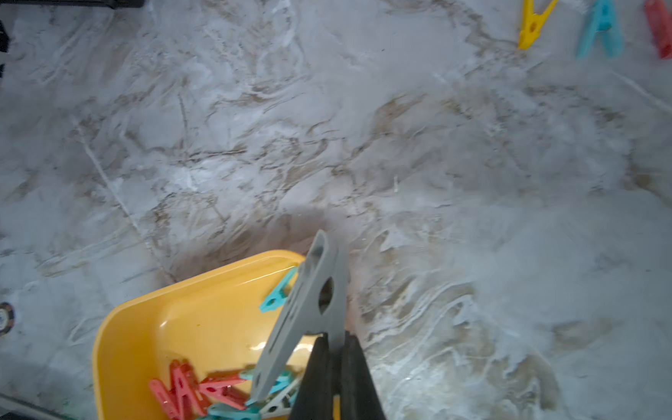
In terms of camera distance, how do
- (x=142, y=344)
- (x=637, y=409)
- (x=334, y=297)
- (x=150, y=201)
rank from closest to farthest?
(x=334, y=297) < (x=637, y=409) < (x=142, y=344) < (x=150, y=201)

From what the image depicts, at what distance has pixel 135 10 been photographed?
36.2 cm

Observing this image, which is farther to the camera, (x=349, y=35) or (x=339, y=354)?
(x=349, y=35)

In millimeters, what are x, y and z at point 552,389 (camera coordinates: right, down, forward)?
(193, 149, 232)

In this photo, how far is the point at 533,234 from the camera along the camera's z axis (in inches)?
9.57

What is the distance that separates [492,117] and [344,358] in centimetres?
26.8

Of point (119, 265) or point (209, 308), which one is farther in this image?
point (119, 265)

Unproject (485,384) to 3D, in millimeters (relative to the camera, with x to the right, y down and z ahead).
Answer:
(139, 151, 243)

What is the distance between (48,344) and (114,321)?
19.8cm

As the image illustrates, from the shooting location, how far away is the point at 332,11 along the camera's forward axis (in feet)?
0.99

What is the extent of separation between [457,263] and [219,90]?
1.096 ft

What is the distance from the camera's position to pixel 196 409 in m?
0.29

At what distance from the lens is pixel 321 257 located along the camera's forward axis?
8.1cm

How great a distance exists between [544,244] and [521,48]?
0.599 ft

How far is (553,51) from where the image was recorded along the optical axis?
251 mm

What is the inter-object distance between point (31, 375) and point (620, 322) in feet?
2.20

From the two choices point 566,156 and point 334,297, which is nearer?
point 334,297

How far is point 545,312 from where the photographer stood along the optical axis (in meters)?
0.24

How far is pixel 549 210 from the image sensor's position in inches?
9.52

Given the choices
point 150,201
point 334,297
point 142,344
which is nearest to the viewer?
point 334,297

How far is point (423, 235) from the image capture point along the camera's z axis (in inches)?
10.33

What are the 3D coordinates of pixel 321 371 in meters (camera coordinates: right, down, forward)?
(-0.004, 0.044, 0.076)

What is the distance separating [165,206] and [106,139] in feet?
0.45
